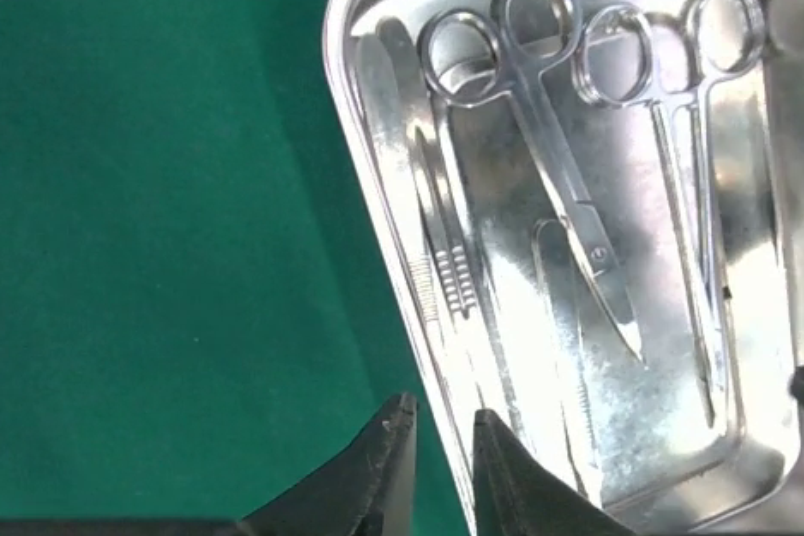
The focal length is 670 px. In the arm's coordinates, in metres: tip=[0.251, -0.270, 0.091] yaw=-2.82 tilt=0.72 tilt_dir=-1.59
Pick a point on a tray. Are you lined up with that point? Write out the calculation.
Tray: at (511, 329)
Where the gripper would land if lowered straight down: (381, 348)
Gap right in the picture ≈ 0.045 m
Gap up in the picture ≈ 0.004 m
Picture right, in the arm's axes = (cos(yaw), sin(yaw)) = (cos(-2.82), sin(-2.82)) = (-0.949, -0.316)
Picture up, in the arm's axes = (-sin(yaw), cos(yaw)) = (0.316, -0.949)
Move = gap right × picture right + gap up × picture up = 0.045 × (-0.949, -0.316) + 0.004 × (0.316, -0.949) = (-0.041, -0.018) m
New position = tip + move = (0.251, -0.270) + (-0.041, -0.018) = (0.210, -0.288) m
Distance to move = √((-0.041)² + (-0.018)²) = 0.045 m
Lined up (within 0.02 m)? 0.045 ≥ 0.02, so no
